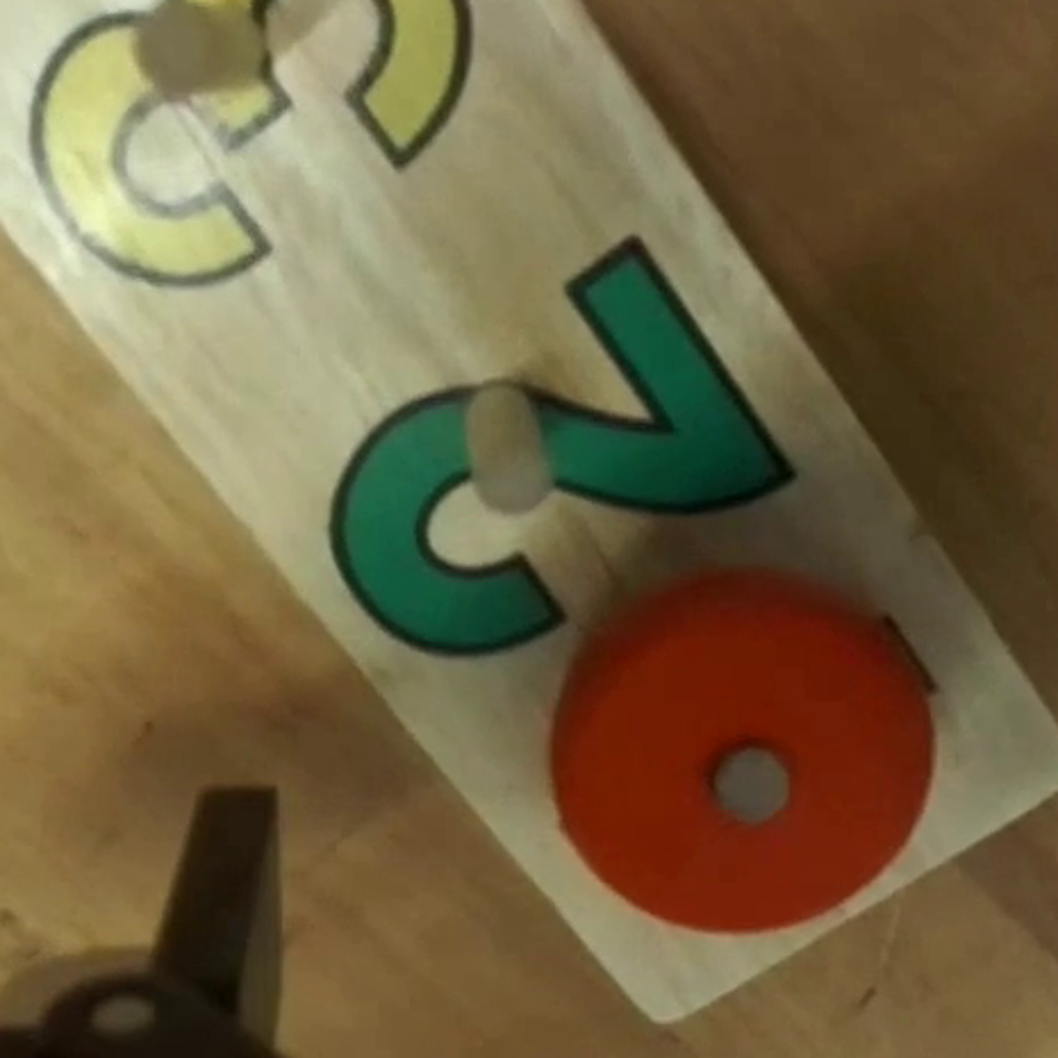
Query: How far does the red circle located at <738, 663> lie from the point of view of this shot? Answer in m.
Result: Approx. 0.155 metres
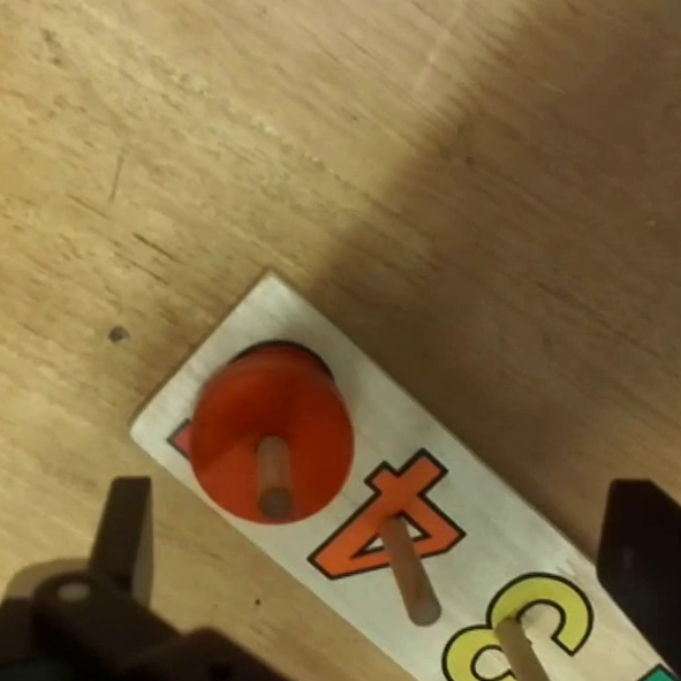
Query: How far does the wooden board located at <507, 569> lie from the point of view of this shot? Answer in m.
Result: Approx. 0.221 metres
